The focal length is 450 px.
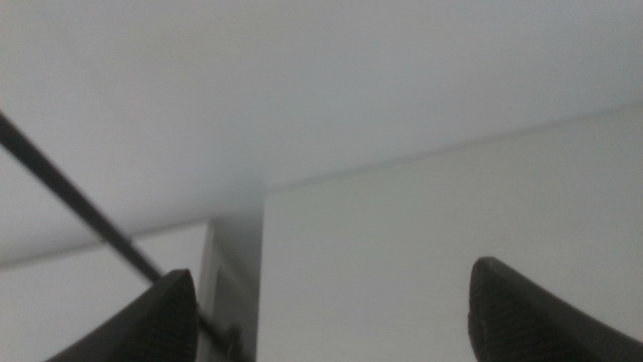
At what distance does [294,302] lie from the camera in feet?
2.058

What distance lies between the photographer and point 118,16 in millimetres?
523

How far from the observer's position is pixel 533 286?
0.318 ft

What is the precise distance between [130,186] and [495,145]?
581 mm

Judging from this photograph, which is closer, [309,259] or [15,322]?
[309,259]

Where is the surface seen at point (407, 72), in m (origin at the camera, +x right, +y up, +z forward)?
(0.114, 0.143, 0.603)

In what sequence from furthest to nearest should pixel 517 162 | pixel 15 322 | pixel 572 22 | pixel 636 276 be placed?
pixel 15 322 → pixel 517 162 → pixel 572 22 → pixel 636 276

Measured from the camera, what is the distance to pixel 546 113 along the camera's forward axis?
0.669m

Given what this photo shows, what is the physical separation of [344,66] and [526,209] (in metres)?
0.308

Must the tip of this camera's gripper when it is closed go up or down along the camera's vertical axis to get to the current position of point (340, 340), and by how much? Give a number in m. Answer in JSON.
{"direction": "down", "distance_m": 0.169}

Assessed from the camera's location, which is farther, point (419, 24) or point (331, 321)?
point (331, 321)

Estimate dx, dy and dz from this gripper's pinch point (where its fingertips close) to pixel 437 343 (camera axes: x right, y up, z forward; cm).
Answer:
(13.2, -15.9, 41.5)

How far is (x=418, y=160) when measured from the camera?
0.717 m

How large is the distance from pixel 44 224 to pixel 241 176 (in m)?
0.382

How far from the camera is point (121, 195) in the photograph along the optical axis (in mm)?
761

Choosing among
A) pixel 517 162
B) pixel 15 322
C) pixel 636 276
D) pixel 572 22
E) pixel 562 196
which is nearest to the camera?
pixel 636 276

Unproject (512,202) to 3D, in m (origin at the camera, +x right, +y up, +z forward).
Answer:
(0.261, -0.029, 0.621)

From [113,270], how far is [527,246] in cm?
63.8

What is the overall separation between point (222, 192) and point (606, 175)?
1.866 ft

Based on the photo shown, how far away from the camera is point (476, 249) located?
59.4 cm

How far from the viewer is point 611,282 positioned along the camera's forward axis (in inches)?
20.48

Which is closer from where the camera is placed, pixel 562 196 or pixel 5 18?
pixel 5 18

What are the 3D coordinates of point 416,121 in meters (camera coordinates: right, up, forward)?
(0.140, 0.088, 0.669)

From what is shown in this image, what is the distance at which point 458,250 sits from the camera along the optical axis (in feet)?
1.969

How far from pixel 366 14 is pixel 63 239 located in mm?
692

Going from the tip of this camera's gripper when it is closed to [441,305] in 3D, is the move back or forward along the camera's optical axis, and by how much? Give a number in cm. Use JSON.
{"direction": "forward", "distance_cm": 44.2}

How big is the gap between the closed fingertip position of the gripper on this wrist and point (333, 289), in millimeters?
515
